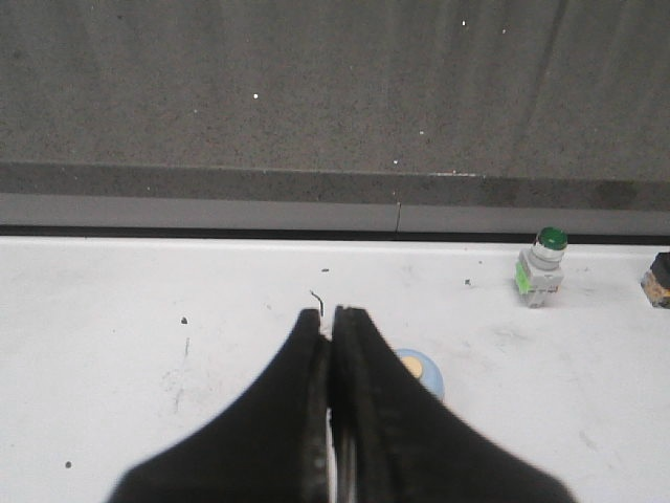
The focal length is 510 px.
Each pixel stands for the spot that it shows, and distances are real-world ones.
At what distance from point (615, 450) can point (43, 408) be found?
44.6 centimetres

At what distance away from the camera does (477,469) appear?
6.1 centimetres

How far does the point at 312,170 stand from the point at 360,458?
17.10 inches

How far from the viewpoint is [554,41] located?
78.9cm

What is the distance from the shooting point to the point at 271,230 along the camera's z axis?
56.9cm

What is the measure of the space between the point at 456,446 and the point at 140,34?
800 mm

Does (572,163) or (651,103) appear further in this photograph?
(651,103)

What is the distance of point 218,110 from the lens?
0.582 m

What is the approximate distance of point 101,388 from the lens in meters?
0.421

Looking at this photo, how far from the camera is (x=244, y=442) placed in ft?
0.216

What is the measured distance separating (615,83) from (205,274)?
1.887ft

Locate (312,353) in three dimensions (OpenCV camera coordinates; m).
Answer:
(-0.004, 0.024, 0.099)

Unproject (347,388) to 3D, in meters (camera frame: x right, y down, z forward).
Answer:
(0.002, 0.029, 0.093)

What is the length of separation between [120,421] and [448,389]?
264 millimetres

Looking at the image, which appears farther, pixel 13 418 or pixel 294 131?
pixel 294 131

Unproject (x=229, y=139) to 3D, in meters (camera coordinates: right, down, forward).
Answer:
(-0.111, -0.092, 0.536)

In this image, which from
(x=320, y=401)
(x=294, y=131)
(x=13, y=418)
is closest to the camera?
(x=320, y=401)

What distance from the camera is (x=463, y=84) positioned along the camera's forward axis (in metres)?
0.662

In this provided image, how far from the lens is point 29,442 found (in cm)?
38.4

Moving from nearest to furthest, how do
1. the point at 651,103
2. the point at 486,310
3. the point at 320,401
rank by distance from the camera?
the point at 320,401 → the point at 486,310 → the point at 651,103

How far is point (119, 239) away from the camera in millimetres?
553

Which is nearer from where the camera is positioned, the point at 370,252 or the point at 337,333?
the point at 337,333

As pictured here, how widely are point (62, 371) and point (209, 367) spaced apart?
0.395 feet
